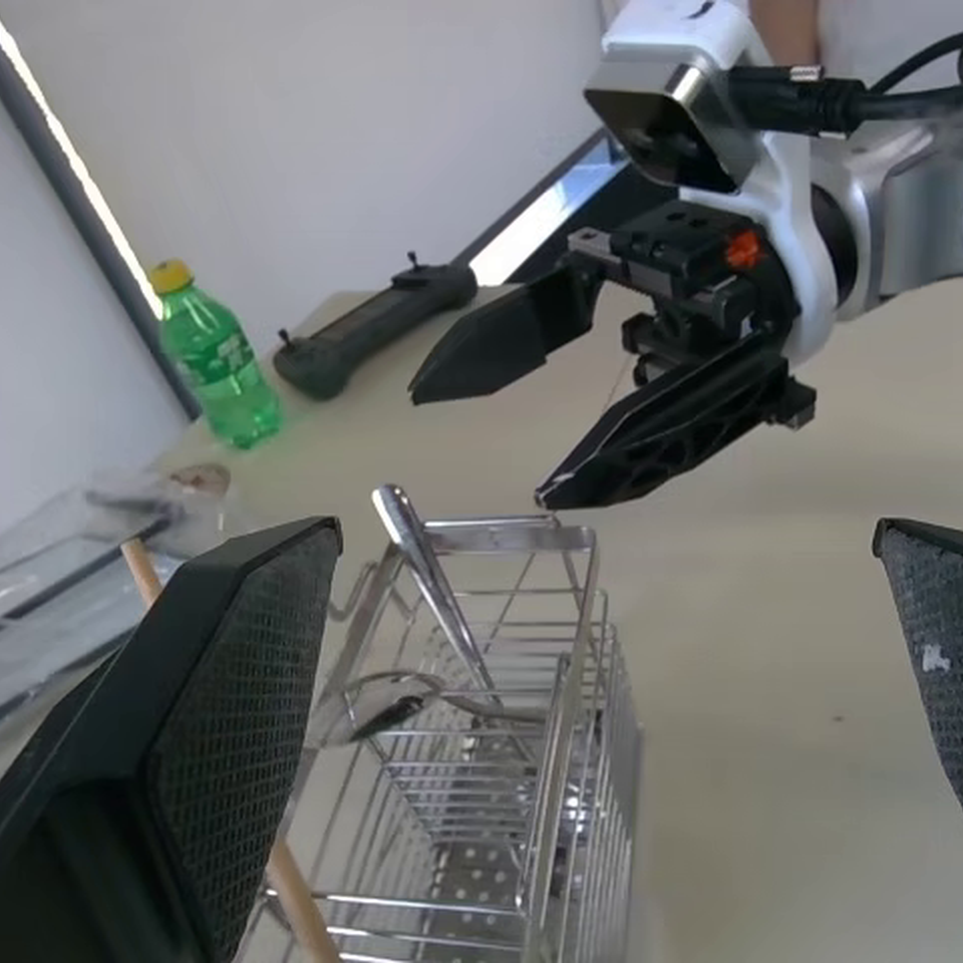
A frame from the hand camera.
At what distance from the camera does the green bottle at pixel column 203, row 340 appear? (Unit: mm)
Approximately 622 mm.
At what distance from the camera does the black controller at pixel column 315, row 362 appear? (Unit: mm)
Approximately 703 mm.
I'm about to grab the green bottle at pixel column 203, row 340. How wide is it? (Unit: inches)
2.3 in
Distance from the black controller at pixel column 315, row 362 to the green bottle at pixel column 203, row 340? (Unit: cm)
10.4 cm or so.
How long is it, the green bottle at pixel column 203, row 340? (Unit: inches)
That's around 6.1 in.
